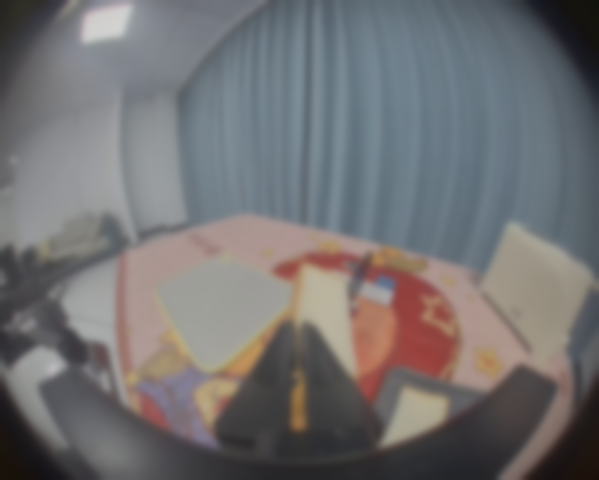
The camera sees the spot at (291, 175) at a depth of 1134 millimetres.
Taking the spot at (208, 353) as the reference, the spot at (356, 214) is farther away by 826 millimetres.
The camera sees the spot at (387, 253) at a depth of 405 millimetres.
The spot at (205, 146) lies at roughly 1780 millimetres from the camera.
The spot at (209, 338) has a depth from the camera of 179 millimetres.
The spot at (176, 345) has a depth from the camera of 162 millimetres.
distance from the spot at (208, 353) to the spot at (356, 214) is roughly 998 millimetres
